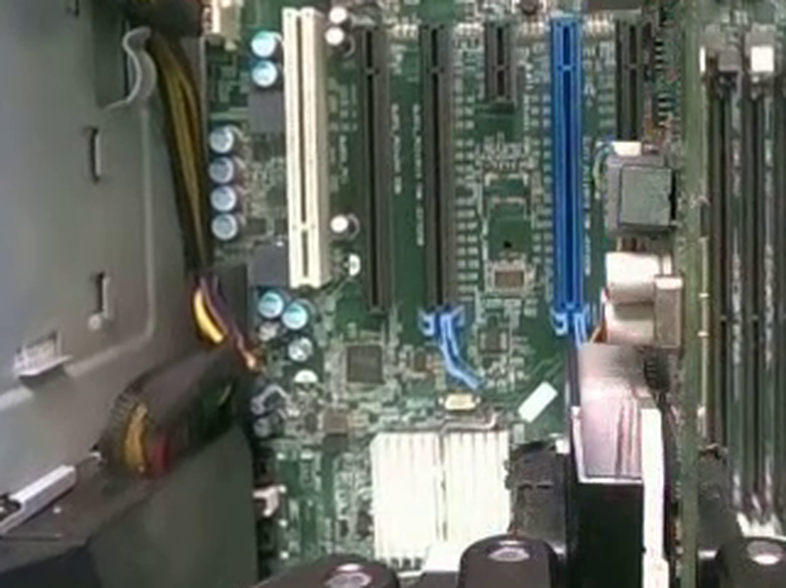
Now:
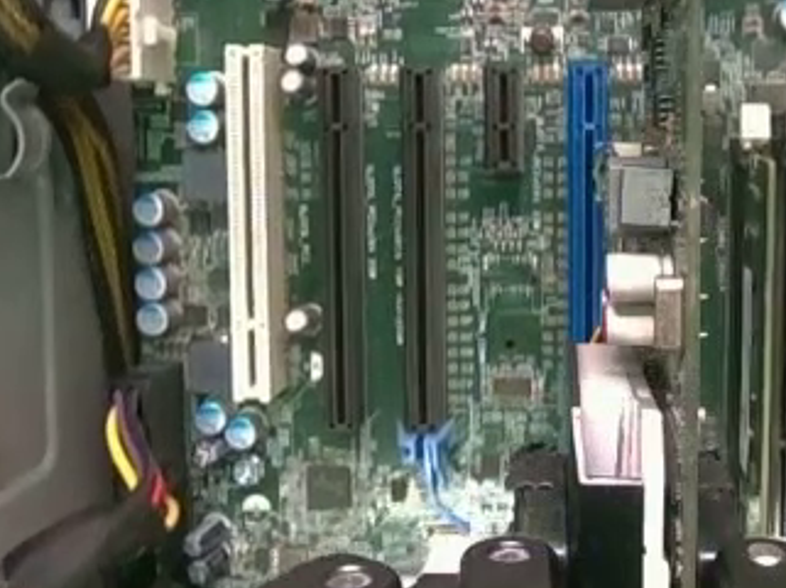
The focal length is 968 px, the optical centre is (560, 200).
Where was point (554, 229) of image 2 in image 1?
[541, 151]
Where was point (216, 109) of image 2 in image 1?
[274, 59]
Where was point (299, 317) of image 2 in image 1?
[341, 222]
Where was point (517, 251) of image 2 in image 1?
[512, 170]
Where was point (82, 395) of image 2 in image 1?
[171, 283]
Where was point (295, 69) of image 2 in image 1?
[337, 27]
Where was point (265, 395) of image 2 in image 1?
[316, 282]
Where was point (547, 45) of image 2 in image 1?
[533, 7]
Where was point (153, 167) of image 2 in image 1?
[222, 108]
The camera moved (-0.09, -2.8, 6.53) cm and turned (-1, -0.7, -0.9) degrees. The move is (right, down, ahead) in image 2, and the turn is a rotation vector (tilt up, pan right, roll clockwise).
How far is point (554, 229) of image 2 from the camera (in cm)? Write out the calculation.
Same point in image 1: (541, 151)
Lens distortion: small
Without the rotation = (541, 151) rotated by (1, 0.7, 0.9) degrees = (554, 134)
Disparity in y = 134 - 229 = -95 px
Pixels from centre = 134 - 200 = -66 px
Depth = (focal length × move down - pixels from centre × move ahead) / disparity = (968 × (-2.8) - (-66) × 6.53) / (-95) = (-2710.4 - (-430.98)) / (-95) = -2279.42 / (-95) = 24.0 cm
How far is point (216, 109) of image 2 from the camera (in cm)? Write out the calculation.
Same point in image 1: (274, 59)
Lens distortion: small
Without the rotation = (274, 59) rotated by (1, 0.7, 0.9) degrees = (288, 38)
Disparity in x = 288 - 216 = 72 px
Pixels from centre = 288 - 560 = -272 px
Depth = (focal length × move right - pixels from centre × move ahead) / disparity = (968 × (-0.09) - (-272) × 6.53) / 72 = (-87.12 - (-1776.16)) / 72 = 1689.04 / 72 = 23.5 cm
